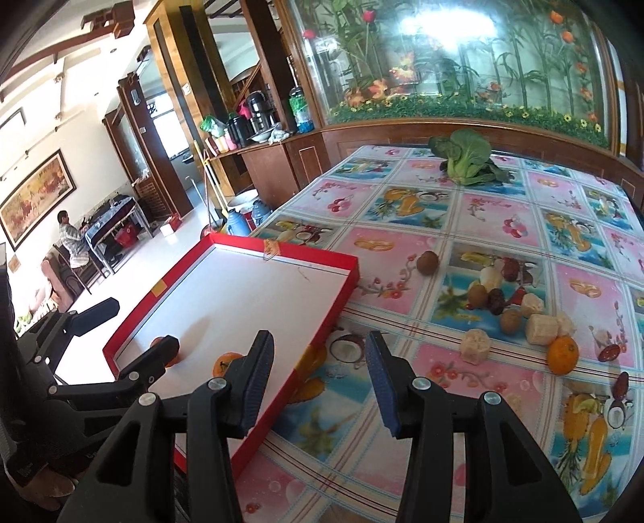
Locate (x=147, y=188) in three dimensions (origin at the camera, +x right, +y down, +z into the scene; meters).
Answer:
(-2.758, -1.347, 3.110)

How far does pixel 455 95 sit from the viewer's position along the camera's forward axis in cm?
86.0

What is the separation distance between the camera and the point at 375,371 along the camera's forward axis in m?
0.09

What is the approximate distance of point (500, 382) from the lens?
141 mm

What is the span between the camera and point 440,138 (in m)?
0.36

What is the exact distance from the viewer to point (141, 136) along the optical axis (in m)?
2.34

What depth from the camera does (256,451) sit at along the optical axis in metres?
0.15

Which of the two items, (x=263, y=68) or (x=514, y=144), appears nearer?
(x=514, y=144)

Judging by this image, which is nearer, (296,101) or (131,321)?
(131,321)

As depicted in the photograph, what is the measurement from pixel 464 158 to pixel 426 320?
0.31 metres

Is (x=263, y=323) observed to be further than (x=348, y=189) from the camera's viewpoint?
No

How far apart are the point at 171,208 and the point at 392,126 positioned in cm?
326.7

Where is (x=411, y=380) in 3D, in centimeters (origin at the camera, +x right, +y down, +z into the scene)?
(3.3, 3.9, 7.8)

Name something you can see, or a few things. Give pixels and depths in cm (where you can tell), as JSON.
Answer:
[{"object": "bench", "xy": [483, 225], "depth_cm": 28.0}, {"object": "orange", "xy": [562, 354]}]

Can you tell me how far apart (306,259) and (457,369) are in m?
0.20

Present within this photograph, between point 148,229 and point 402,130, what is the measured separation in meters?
3.53

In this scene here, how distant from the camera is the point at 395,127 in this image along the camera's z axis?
1081 millimetres

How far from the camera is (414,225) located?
0.32m
